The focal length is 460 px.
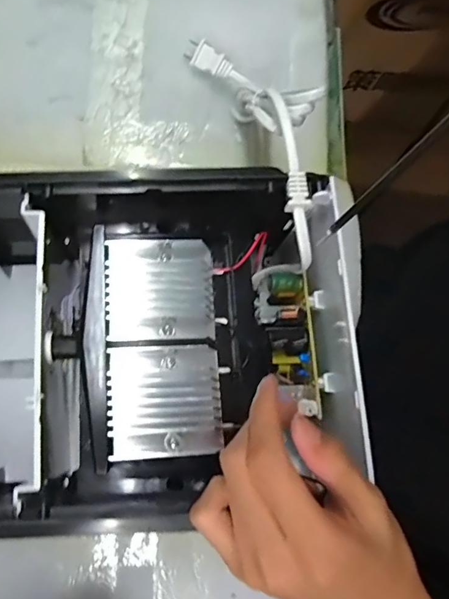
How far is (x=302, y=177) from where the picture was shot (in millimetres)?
297

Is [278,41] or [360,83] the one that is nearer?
[278,41]

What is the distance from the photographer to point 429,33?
0.66 m

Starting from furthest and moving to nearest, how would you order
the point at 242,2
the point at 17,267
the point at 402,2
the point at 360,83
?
the point at 360,83
the point at 402,2
the point at 242,2
the point at 17,267

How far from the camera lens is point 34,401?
24.3cm

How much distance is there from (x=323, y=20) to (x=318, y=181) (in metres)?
0.29

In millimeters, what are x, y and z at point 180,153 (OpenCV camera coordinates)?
(-47, -135, 434)

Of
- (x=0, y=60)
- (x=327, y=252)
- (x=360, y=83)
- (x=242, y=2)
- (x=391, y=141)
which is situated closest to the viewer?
(x=327, y=252)

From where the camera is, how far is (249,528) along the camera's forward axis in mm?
205

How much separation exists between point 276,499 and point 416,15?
0.65 m

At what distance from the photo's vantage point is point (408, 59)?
2.324ft

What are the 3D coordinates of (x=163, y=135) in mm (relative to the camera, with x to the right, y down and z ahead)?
(-63, -153, 437)

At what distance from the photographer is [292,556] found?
0.19m

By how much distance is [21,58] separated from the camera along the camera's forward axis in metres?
0.43

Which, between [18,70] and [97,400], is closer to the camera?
[97,400]

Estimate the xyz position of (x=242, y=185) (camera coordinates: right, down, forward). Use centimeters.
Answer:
(0.7, -6.9, 29.3)

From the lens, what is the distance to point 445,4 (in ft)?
2.02

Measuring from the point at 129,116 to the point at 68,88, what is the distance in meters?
0.07

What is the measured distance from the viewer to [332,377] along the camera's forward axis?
0.31m

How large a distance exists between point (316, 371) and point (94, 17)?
41.0 centimetres

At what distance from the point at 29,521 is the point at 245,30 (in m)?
0.48

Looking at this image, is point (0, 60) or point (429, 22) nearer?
point (0, 60)

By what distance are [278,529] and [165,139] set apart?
355 millimetres
